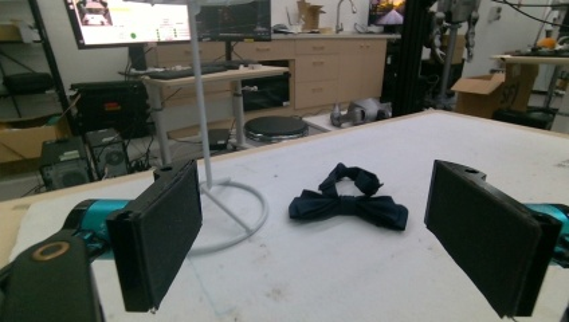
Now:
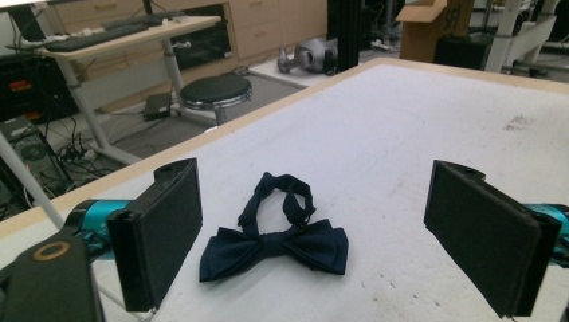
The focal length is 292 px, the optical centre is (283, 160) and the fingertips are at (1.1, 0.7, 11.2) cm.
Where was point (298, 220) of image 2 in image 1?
[368, 190]
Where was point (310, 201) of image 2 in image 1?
[377, 182]
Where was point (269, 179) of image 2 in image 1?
[342, 168]
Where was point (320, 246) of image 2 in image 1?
[386, 208]
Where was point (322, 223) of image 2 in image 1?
[386, 197]
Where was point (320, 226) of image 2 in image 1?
[384, 198]
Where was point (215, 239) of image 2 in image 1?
[300, 196]
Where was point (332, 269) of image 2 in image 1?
[395, 223]
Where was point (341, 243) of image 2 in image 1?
[403, 210]
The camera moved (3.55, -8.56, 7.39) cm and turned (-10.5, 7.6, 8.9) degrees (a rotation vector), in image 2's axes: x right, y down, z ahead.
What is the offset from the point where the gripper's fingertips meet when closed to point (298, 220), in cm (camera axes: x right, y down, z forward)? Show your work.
Same point in image 1: (368, 190)
Lens distortion: small
Corrected for the turn = (368, 190) rotated by (10.5, -7.6, -8.9) degrees = (327, 126)
Parallax in y = 126 − 220 = -94 px
Pixels from centre = 126 − 160 = -34 px
Depth = (focal length × move down − pixels from centre × move ahead) / parallax = (292 × (-8.56) − (-34) × 7.39) / (-94) = (-2499.52 − (-251.26)) / (-94) = -2248.26 / (-94) = 23.9 cm
Right of the camera = (x − centre x) × depth / focal length = (298 − 283) × 23.9 / 292 = 1.2 cm
Down from the camera = (y − centre y) × depth / focal length = (220 − 160) × 23.9 / 292 = 4.9 cm
From the fingertips = (right, down, depth) − fingertips = (1.2, 4.9, 23.9) − (1.1, 0.7, 11.2) = (0.1, 4.2, 12.7) cm
Between the fingers? no
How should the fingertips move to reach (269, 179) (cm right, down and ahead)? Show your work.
Same point in image 1: (342, 168)
Lens distortion: small
Corrected for the turn = (342, 168) rotated by (10.5, -7.6, -8.9) degrees = (299, 108)
Parallax in y = 108 − 179 = -71 px
Pixels from centre = 108 − 160 = -52 px
Depth = (focal length × move down − pixels from centre × move ahead) / parallax = (292 × (-8.56) − (-52) × 7.39) / (-71) = (-2499.52 − (-384.28)) / (-71) = -2115.24 / (-71) = 29.8 cm
Right of the camera = (x − centre x) × depth / focal length = (269 − 283) × 29.8 / 292 = -1.4 cm
Down from the camera = (y − centre y) × depth / focal length = (179 − 160) × 29.8 / 292 = 1.9 cm
From the fingertips = (right, down, depth) − fingertips = (-1.4, 1.9, 29.8) − (1.1, 0.7, 11.2) = (-2.5, 1.2, 18.6) cm
Between the fingers? no
